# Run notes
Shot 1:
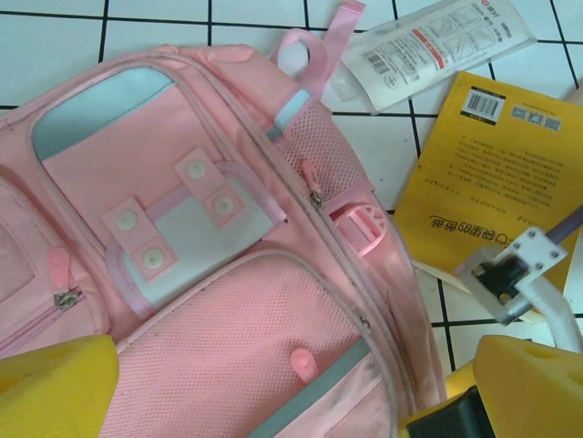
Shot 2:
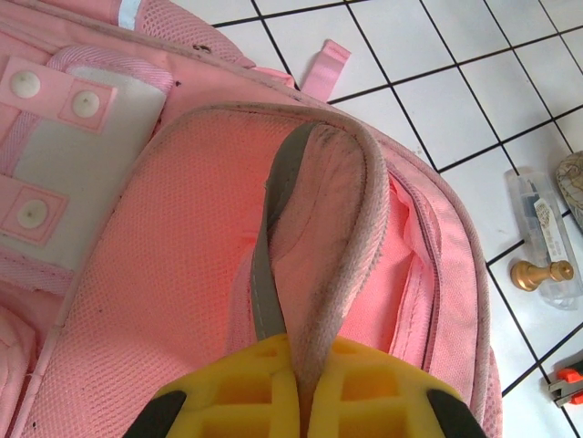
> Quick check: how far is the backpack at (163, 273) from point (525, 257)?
Just about 35.0 cm.
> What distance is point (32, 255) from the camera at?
Around 19.3 cm.
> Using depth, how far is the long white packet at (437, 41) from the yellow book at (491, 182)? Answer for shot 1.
Looks like 17.1 cm.
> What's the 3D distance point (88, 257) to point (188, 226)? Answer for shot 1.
The distance is about 6.6 cm.
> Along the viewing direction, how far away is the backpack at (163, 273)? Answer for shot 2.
I'd say 17.8 cm.
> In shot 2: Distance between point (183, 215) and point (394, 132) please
24.2 cm or so.
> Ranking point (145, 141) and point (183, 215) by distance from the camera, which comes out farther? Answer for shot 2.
Point (145, 141) is farther.
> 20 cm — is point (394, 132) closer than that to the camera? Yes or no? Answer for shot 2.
No
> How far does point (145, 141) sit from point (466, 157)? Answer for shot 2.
30.9 cm
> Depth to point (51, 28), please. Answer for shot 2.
Roughly 22.6 cm from the viewpoint.
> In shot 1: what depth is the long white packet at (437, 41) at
Somewhere near 38.4 cm.
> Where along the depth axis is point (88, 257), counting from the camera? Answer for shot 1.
The camera is 23.1 cm from point (88, 257).
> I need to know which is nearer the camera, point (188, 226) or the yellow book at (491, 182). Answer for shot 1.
Pretty sure it's point (188, 226).
